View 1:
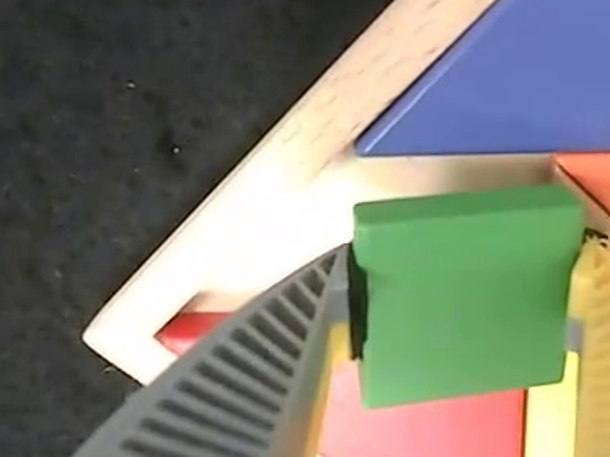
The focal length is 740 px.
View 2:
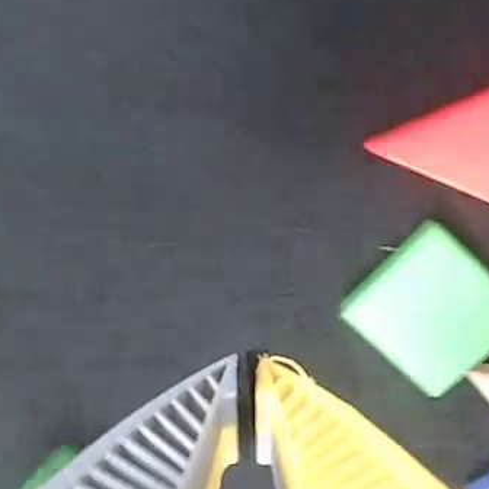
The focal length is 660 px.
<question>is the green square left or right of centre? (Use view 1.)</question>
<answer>right</answer>
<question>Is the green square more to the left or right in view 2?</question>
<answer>right</answer>
